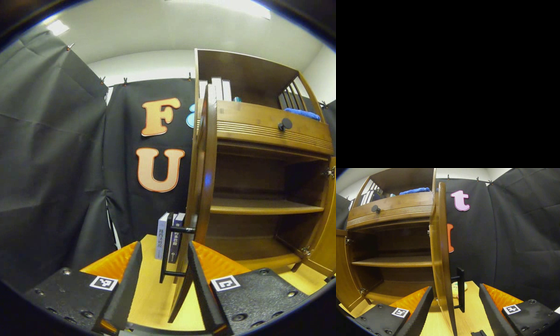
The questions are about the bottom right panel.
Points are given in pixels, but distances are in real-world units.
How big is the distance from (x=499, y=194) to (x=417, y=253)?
1.111 m

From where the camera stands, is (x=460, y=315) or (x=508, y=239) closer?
(x=460, y=315)

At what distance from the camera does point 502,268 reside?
0.889 metres

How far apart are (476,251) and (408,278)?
715 mm

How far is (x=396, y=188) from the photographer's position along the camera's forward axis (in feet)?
2.207

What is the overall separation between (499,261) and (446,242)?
962 mm

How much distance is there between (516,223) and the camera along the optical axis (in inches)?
27.22

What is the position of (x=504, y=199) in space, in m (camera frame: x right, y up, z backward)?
(0.601, 0.625, -0.753)

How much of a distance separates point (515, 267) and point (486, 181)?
4.164ft

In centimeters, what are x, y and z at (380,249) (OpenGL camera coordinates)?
(-58.5, 0.8, -69.2)

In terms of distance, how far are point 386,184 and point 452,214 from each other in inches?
31.06

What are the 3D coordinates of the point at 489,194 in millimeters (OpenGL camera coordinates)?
(520, 822, -930)

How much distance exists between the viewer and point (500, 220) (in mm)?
861

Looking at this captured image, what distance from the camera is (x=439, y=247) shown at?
0.147m

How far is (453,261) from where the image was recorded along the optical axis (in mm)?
978

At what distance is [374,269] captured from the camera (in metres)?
0.652

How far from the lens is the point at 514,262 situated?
2.442 ft

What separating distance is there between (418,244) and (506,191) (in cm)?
107.6

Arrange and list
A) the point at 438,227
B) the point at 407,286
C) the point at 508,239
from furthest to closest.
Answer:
the point at 508,239 > the point at 407,286 > the point at 438,227

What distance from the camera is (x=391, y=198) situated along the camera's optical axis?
354mm

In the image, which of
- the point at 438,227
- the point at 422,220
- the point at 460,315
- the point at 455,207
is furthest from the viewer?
the point at 455,207

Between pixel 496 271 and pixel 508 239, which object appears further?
pixel 496 271

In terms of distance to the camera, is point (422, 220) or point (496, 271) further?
point (496, 271)
